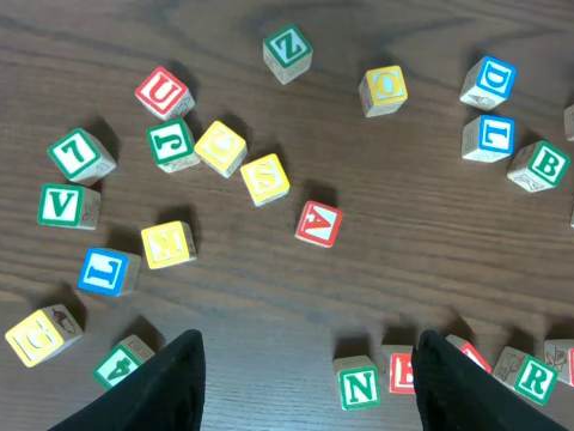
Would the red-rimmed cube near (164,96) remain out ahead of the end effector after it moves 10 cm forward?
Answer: yes
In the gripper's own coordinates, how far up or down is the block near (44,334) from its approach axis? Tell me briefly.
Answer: Move the gripper 12.4 cm down.
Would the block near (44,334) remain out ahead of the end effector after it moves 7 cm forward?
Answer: yes
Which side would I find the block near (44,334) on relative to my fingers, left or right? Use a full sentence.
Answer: Relative to the gripper, the block near (44,334) is on the left.
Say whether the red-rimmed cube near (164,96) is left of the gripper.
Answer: yes
